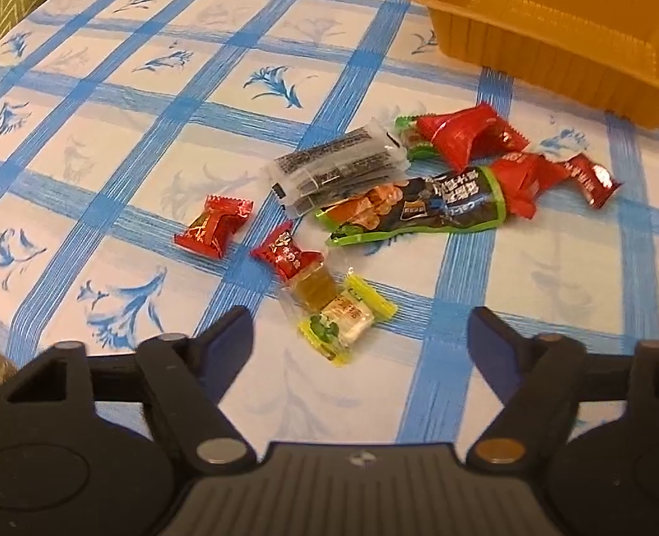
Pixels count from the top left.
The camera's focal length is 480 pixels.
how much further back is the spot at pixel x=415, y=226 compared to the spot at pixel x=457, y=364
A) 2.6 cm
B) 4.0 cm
B) 4.0 cm

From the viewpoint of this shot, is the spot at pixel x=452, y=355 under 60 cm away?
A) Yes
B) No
A) Yes

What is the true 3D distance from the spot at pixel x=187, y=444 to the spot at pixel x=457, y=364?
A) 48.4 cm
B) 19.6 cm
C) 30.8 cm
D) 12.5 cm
B) 19.6 cm

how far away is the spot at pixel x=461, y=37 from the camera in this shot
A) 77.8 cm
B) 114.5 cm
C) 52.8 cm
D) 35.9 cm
D) 35.9 cm

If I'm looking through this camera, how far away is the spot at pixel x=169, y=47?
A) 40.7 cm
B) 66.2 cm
A) 40.7 cm

